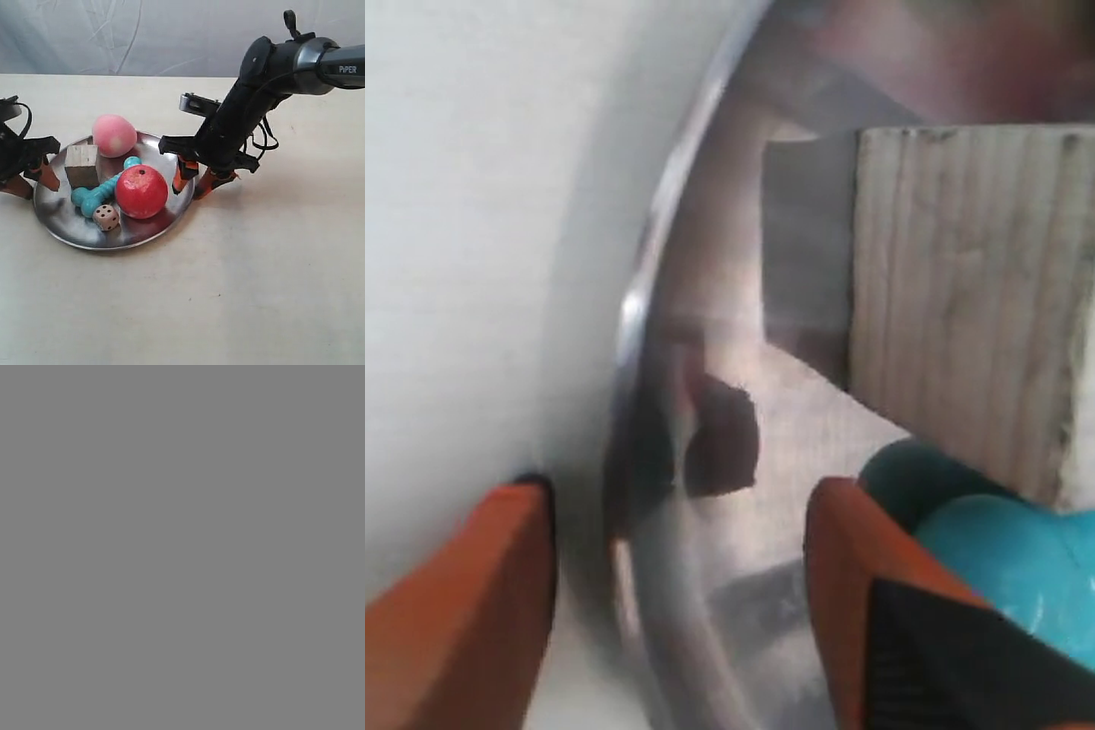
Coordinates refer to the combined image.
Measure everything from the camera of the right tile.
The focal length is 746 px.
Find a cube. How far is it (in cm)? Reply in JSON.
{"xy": [969, 304], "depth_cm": 10.7}
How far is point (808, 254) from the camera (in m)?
0.12
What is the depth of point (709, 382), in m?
0.12
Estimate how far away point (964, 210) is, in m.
0.11
